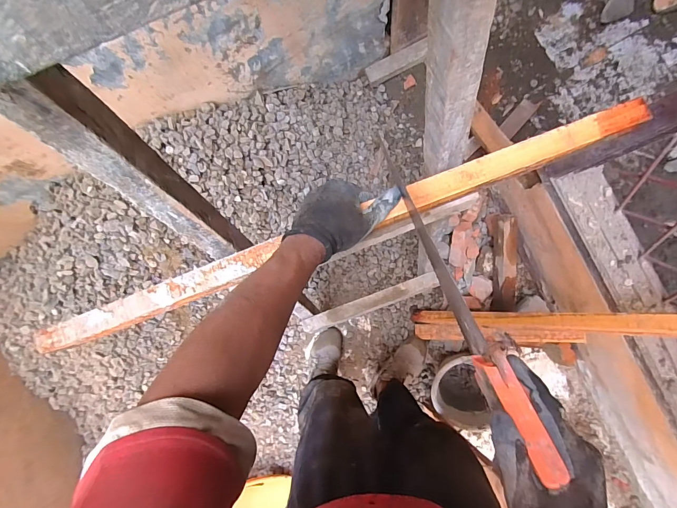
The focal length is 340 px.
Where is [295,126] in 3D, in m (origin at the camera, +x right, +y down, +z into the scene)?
(-0.134, -0.394, 1.067)

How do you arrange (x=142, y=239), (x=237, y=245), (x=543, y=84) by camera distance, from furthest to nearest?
(x=543, y=84) > (x=142, y=239) > (x=237, y=245)

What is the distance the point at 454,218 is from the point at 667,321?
2.168ft

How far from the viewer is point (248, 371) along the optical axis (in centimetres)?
30.1

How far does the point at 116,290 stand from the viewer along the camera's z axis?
96.5 centimetres

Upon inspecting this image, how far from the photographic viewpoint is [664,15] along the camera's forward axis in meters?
1.133

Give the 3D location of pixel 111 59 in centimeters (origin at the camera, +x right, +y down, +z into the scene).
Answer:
(-46.8, -40.1, 71.2)

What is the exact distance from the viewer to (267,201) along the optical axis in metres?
1.055

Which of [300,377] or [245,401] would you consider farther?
[300,377]

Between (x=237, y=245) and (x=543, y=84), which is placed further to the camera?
(x=543, y=84)

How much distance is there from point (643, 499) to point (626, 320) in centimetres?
95.8

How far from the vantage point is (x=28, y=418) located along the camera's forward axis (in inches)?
44.83

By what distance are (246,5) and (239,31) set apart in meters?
0.065

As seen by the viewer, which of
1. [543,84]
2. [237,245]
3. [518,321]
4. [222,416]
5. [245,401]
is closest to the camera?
[222,416]

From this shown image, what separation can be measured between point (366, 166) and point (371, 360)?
70.5 cm

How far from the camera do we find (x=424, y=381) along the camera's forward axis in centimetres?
123.9

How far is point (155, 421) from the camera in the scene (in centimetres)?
23.0

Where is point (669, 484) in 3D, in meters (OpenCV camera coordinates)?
(0.929, 0.645, 0.963)

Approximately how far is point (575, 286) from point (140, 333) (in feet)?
4.162

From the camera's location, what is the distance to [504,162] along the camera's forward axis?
0.463 meters

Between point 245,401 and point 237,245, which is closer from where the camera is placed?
point 245,401

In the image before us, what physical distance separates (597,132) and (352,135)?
0.799m

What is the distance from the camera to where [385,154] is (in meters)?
1.207
